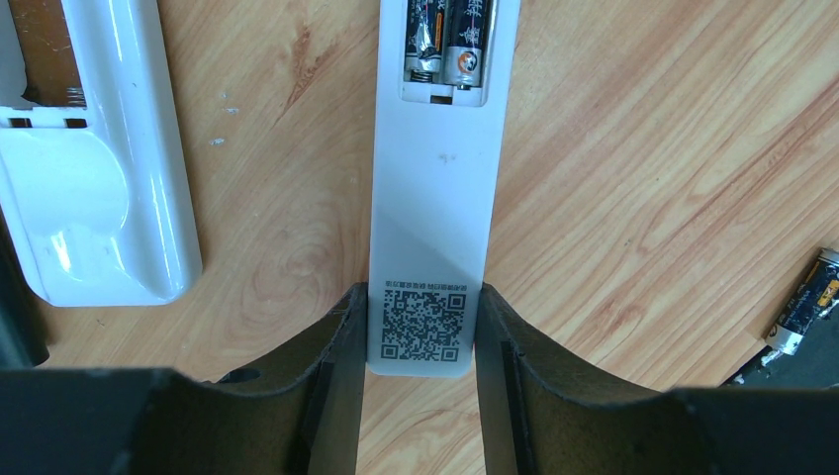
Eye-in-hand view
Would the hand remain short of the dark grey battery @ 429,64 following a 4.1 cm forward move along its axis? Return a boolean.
False
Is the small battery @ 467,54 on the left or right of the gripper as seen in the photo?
right
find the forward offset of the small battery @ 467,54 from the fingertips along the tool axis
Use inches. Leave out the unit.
1.0
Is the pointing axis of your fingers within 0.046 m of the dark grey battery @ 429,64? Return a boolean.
False
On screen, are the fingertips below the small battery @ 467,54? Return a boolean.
True
